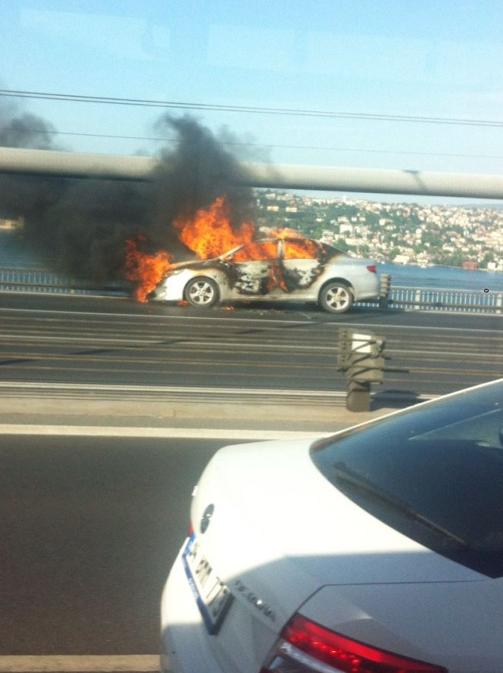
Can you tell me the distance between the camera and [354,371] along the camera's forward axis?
33.8ft

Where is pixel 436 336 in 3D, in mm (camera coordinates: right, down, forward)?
(3438, -8, 17647)

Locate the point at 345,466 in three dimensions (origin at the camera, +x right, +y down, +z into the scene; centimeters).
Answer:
(32, 45, 329)

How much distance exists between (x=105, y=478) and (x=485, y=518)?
15.8ft

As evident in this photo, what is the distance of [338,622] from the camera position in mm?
2323

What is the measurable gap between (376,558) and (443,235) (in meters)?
10.8

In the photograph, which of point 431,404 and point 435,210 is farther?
point 435,210

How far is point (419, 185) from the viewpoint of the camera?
17664 mm

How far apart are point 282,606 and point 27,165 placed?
74.5 ft

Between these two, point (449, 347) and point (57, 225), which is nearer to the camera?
point (449, 347)

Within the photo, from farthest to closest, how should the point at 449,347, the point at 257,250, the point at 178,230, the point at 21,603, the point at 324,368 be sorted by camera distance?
the point at 178,230 → the point at 257,250 → the point at 449,347 → the point at 324,368 → the point at 21,603

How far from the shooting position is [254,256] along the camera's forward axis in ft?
67.7

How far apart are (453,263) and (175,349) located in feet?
14.4

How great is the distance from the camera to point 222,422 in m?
9.75

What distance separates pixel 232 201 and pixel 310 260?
5371mm

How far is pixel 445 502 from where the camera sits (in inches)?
115

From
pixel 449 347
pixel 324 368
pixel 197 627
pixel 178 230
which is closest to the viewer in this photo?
pixel 197 627

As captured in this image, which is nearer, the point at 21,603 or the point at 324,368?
the point at 21,603

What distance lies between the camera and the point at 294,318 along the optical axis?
64.4ft

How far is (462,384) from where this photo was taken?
41.7 ft

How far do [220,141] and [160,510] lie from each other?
19.8 m

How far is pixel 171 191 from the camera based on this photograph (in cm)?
2596

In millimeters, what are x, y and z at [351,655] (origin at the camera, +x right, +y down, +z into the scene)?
(235, 754, 2283)
